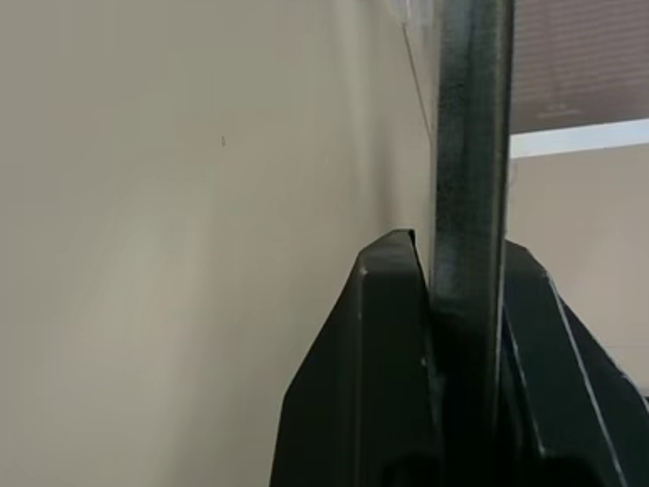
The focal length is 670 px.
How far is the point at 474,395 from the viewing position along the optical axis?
2.46 inches

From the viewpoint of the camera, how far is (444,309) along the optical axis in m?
0.07

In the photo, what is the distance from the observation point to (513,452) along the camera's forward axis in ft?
0.20

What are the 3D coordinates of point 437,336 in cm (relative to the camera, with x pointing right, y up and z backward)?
(1.2, -0.9, -6.7)

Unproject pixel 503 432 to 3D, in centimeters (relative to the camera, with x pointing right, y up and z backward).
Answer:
(1.7, -1.7, -6.1)

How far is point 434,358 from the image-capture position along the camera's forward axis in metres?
0.07

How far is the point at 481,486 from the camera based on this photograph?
62mm

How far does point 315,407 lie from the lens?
63 millimetres

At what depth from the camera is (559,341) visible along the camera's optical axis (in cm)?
6.4

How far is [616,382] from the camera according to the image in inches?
2.44

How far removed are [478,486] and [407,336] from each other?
0.59 inches

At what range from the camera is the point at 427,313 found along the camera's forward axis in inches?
2.73

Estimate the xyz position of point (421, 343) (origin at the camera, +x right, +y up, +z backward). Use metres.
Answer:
(0.010, -0.010, -0.065)
